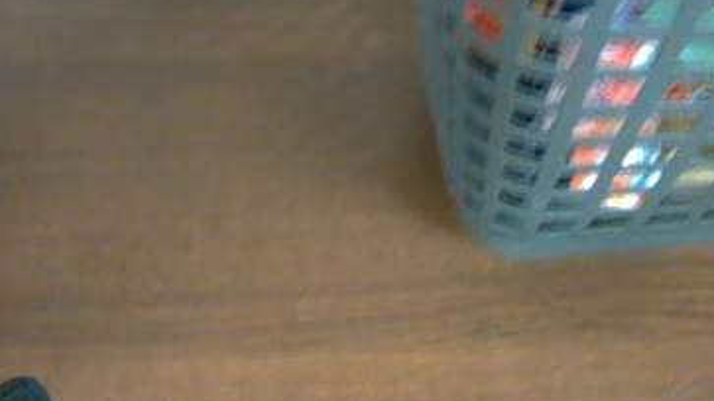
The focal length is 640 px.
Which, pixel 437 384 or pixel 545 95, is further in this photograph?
pixel 437 384

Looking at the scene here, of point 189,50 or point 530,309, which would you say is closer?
point 530,309

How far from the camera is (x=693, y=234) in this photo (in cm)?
40.6

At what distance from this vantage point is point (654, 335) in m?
0.382

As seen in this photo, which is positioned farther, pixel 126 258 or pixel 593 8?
pixel 126 258

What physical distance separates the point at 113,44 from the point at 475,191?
367 mm

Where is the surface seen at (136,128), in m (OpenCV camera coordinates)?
(-0.168, -0.055, 0.504)

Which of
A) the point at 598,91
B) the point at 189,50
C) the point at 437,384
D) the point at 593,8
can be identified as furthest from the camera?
the point at 189,50

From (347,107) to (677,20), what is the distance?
0.306m

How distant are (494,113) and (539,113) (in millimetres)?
24

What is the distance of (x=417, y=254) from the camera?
0.425m

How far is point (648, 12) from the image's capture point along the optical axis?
0.803 ft

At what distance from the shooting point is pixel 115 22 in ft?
1.940

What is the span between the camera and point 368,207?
17.72 inches

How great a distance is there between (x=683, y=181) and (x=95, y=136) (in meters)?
0.412

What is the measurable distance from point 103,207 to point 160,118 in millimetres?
90

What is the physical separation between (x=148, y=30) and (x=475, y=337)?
1.312ft

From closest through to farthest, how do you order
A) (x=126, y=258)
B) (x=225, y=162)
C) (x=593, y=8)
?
(x=593, y=8) < (x=126, y=258) < (x=225, y=162)

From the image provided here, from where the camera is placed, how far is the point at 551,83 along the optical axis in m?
0.285

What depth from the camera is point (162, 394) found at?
37.0cm

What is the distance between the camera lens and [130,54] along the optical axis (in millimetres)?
562

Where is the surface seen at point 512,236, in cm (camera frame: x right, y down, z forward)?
(9.8, 2.3, 39.6)

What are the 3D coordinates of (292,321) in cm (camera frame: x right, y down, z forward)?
(-3.8, 7.3, 39.6)
